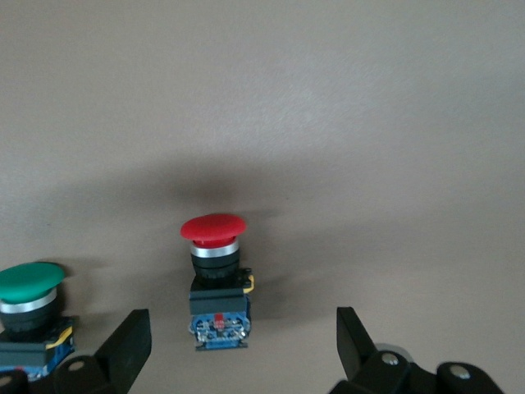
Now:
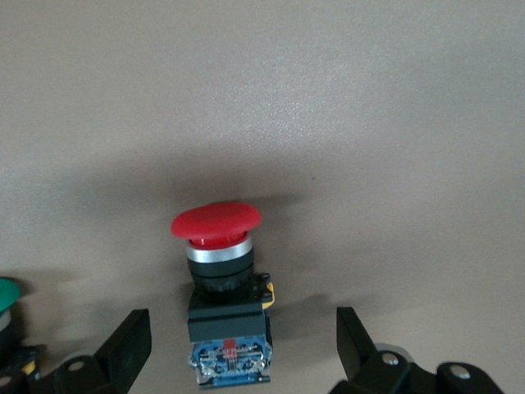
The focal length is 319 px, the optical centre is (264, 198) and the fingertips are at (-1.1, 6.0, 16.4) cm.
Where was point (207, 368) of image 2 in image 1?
[202, 335]
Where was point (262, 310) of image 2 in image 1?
[243, 294]
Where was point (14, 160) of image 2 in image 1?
[52, 171]
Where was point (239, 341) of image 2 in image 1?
[226, 315]
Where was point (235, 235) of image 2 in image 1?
[226, 239]
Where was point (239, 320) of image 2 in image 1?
[226, 300]
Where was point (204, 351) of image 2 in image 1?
[200, 322]
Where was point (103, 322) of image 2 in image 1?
[124, 301]
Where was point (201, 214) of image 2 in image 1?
[202, 222]
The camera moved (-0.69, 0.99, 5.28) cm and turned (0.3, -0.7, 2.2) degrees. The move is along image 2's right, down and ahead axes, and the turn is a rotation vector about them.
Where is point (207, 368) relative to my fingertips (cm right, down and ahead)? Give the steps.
In image 1: (202, 335)
Lens distortion: small
Corrected for the turn = (202, 335) rotated by (-0.3, 0.7, -2.2) degrees = (211, 339)
Disparity in y = 339 − 368 = -29 px
Pixels from centre = 339 − 198 = 141 px
Depth = (focal length × move down − pixels from centre × move ahead) ÷ disparity = (319 × 0.99 − 141 × 5.28) ÷ (-29) = (315.81 − 744.48) ÷ (-29) = -428.67 ÷ (-29) = 14.8 cm
Right of the camera = (x − centre x) × depth ÷ focal length = (207 − 264) × 14.8 ÷ 319 = -2.6 cm
Down from the camera = (y − centre y) × depth ÷ focal length = (368 − 198) × 14.8 ÷ 319 = 7.9 cm
Offset = (right, down, depth) − fingertips = (-2.6, 7.9, 14.8) − (-1.1, 6.0, 16.4) = (-1.5, 1.9, -1.6) cm
If I closed now, would that point be between the fingertips? maybe
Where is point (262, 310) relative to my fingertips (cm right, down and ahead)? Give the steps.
In image 1: (243, 294)
Lens distortion: small
Corrected for the turn = (243, 294) rotated by (-0.3, 0.7, -2.2) degrees = (251, 296)
Disparity in y = 296 − 310 = -14 px
Pixels from centre = 296 − 198 = 98 px
Depth = (focal length × move down − pixels from centre × move ahead) ÷ disparity = (319 × 0.99 − 98 × 5.28) ÷ (-14) = (315.81 − 517.44) ÷ (-14) = -201.63 ÷ (-14) = 14.4 cm
Right of the camera = (x − centre x) × depth ÷ focal length = (262 − 264) × 14.4 ÷ 319 = -0.1 cm
Down from the camera = (y − centre y) × depth ÷ focal length = (310 − 198) × 14.4 ÷ 319 = 5.1 cm
Offset = (right, down, depth) − fingertips = (-0.1, 5.1, 14.4) − (-1.1, 6.0, 16.4) = (1.0, -0.9, -2.0) cm
If I closed now, would that point be between the fingertips? maybe
